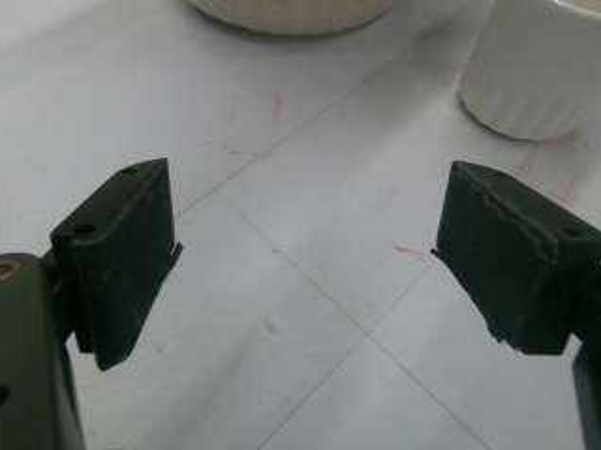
sensor-to-pixel (115, 308) distance: 7.7 cm.
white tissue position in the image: White tissue not found.
farther object (pixel (136, 389) | pixel (406, 167)): Pixel (406, 167).
the cup located at (551, 64) range from camera: 17.2 cm.
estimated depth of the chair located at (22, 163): Not visible.
